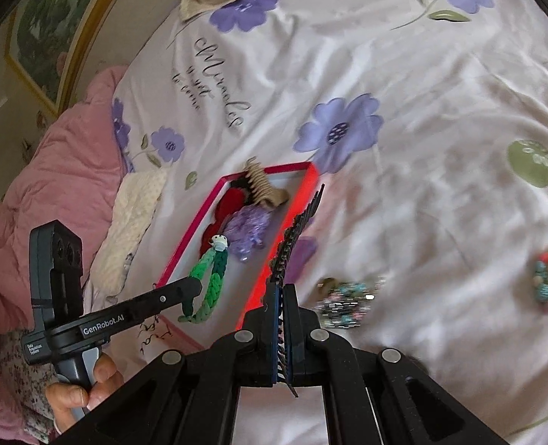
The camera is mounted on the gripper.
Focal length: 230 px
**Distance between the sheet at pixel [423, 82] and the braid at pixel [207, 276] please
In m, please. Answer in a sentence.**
The distance is about 0.412m.

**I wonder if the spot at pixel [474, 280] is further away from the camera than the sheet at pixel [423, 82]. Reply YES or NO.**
NO

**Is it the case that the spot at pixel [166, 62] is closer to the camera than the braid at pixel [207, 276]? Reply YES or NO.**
NO

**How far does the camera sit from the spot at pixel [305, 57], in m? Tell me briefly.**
Estimated at 0.386m.

